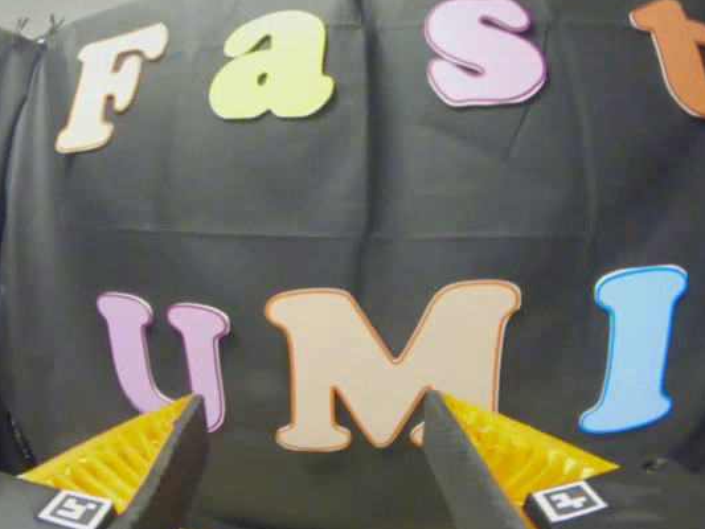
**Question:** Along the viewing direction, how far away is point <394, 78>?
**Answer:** 24 inches.

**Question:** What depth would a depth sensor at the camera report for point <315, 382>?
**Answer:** 24 inches.

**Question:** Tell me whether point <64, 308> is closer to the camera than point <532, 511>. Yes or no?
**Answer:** No.

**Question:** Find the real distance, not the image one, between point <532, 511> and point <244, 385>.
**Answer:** 25 inches.

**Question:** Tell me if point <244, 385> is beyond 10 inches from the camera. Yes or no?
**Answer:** Yes.

